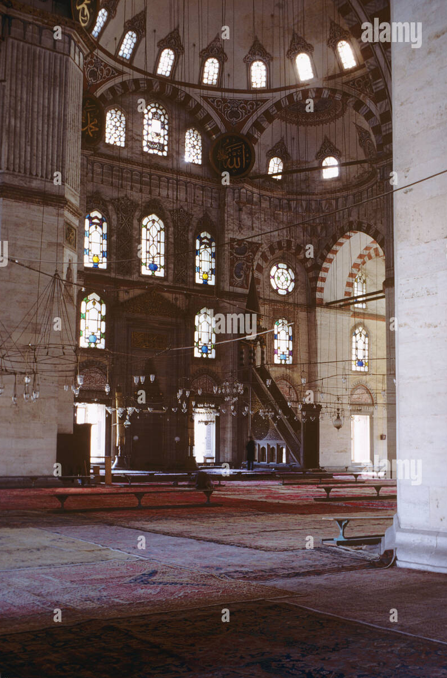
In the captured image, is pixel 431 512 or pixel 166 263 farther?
pixel 166 263

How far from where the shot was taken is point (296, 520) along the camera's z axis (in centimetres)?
841

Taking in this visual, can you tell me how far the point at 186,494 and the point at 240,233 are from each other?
12.7m

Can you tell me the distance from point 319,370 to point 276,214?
5.46m

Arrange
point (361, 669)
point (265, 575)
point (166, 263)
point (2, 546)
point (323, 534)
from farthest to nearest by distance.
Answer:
point (166, 263) > point (323, 534) > point (2, 546) > point (265, 575) > point (361, 669)

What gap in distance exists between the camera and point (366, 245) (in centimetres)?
2547

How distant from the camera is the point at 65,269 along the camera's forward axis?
1378cm

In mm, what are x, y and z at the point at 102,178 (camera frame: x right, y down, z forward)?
(-3566, -4718, 21330)

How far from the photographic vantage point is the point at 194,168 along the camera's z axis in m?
23.4

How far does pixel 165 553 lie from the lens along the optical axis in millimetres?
5600

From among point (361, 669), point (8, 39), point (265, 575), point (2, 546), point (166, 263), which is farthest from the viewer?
point (166, 263)

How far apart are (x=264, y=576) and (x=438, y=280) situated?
2.35 metres

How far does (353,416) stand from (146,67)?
537 inches

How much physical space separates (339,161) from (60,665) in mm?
23683

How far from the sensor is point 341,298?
25.5 metres

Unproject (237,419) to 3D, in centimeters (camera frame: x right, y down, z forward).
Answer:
(45, 253, 2268)

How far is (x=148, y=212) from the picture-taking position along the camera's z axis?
22186 mm

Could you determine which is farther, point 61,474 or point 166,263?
point 166,263

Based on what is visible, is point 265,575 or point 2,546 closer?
point 265,575

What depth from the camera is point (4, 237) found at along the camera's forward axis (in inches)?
513

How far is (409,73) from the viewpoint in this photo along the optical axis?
5.40 m

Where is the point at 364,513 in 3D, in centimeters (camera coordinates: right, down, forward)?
(178, 221, 910)

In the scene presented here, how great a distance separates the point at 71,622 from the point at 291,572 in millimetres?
1914
